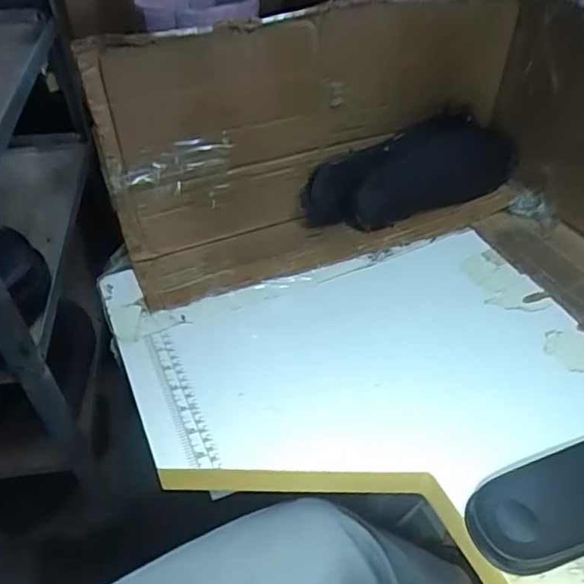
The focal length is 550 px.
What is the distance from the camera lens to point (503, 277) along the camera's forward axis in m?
0.630

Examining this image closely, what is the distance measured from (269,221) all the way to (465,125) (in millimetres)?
279

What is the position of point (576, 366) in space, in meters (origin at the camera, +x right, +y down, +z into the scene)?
(0.278, 0.073, 0.541)

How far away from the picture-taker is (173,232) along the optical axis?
644 mm

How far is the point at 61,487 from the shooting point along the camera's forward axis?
920mm

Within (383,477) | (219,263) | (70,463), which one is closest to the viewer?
(383,477)

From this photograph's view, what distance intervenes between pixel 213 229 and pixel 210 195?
41 millimetres

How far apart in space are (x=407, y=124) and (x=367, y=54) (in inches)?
4.13

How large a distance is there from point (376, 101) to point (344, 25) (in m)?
0.103

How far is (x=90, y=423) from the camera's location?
1218mm

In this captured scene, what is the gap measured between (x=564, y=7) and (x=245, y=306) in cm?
46.5

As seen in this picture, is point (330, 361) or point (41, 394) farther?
point (41, 394)

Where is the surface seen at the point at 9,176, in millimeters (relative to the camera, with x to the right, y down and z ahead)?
(-588, -241, 1127)

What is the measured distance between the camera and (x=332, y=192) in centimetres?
67.2

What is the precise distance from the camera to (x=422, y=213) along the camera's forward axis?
705mm

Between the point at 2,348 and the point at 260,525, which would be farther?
the point at 2,348

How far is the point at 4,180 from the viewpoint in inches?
43.46

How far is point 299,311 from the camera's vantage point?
2.013 feet

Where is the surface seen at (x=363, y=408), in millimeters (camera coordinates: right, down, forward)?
(79, 129, 610)

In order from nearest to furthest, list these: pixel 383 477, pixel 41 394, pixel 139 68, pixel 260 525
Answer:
1. pixel 383 477
2. pixel 260 525
3. pixel 139 68
4. pixel 41 394

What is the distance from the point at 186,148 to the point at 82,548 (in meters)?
0.861

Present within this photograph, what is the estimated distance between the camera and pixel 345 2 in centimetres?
58.0

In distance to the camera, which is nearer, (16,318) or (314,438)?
(314,438)
